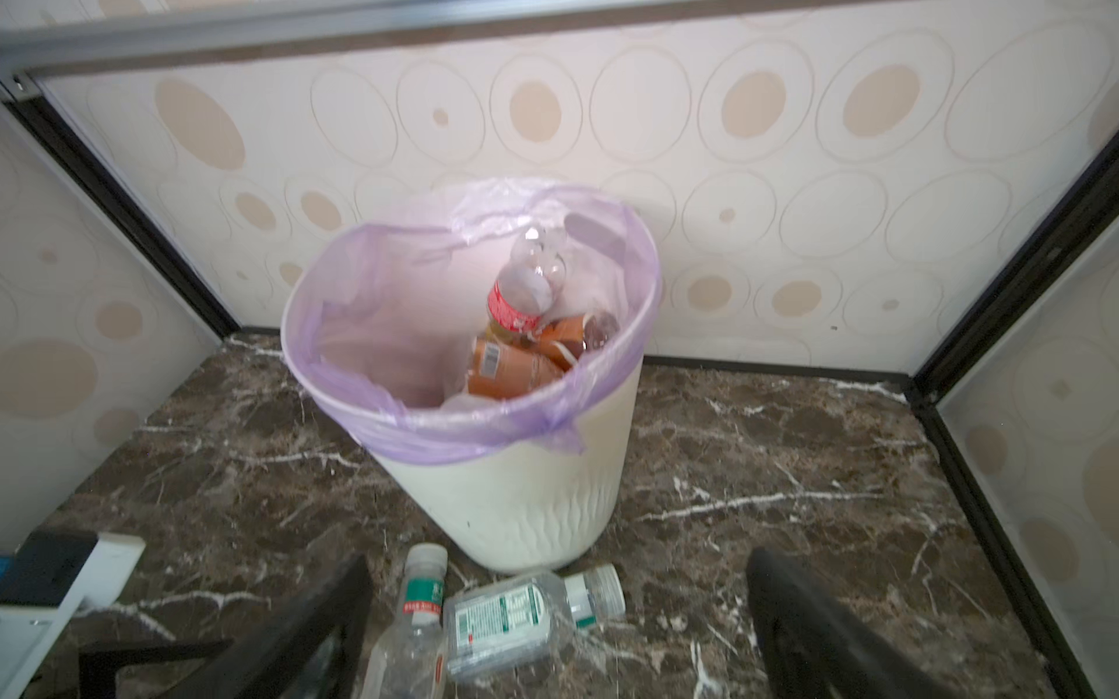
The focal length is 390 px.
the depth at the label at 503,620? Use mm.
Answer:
337
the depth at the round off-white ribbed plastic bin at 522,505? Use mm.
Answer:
275
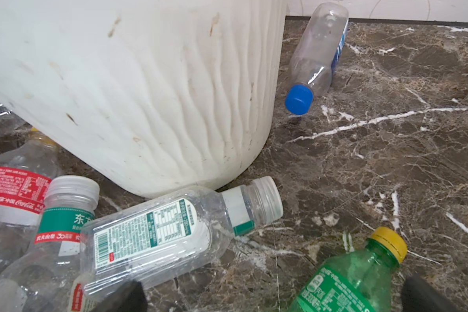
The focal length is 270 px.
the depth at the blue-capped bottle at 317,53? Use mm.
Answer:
321
